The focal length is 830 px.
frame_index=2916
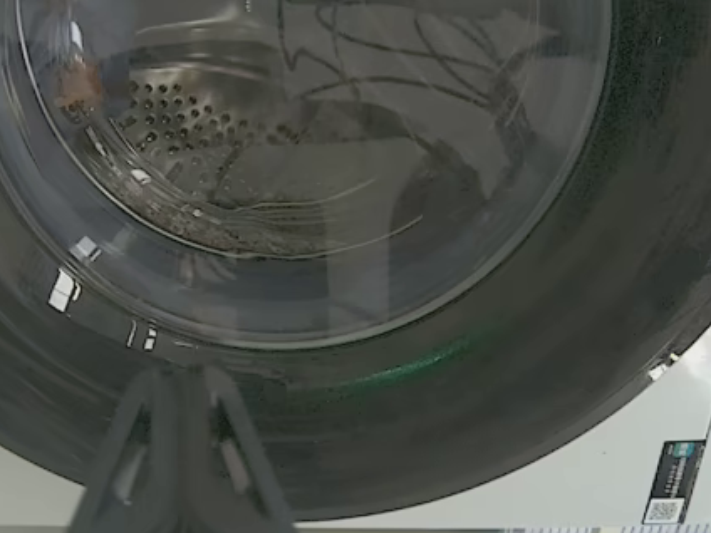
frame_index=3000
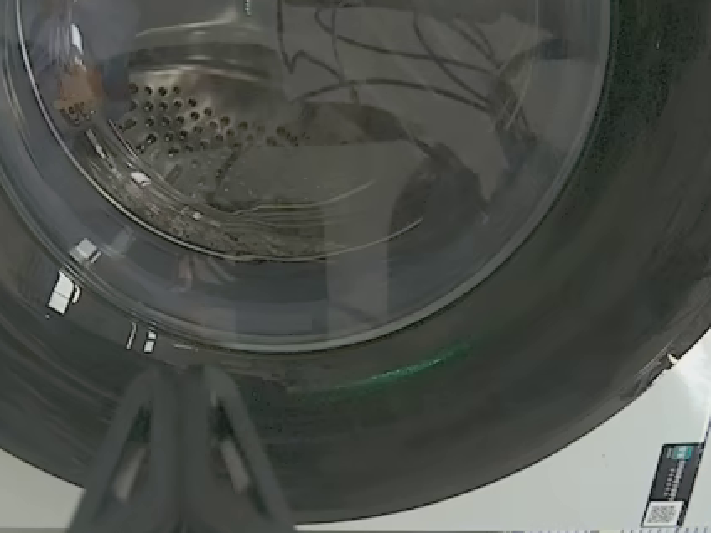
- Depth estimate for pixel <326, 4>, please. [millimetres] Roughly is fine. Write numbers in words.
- three hundred sixty-seven millimetres
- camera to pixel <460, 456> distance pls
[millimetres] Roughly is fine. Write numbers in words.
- four hundred twenty millimetres
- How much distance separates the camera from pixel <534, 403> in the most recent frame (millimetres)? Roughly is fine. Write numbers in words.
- four hundred nine millimetres
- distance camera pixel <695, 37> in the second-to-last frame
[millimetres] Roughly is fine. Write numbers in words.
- three hundred thirty-five millimetres
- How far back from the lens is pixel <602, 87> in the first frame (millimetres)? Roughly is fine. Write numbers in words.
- three hundred fifty-nine millimetres
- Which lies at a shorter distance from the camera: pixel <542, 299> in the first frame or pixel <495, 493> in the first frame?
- pixel <542, 299> in the first frame
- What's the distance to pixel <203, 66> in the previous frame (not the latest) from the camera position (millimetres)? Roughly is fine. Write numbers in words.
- three hundred seventy-six millimetres
